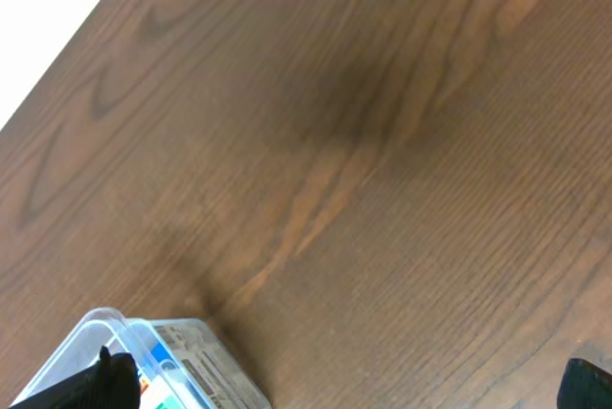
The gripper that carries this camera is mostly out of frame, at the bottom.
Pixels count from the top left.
To line the hand up with the container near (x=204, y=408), how far left or right, and how far up or down, in centimetres? Just the number. Use signs: + is right and down. -> (-9.4, 14.5)
Along the approach axis only, how far from the fingertips to the container, in centimetres? Just the number. -> 13.1
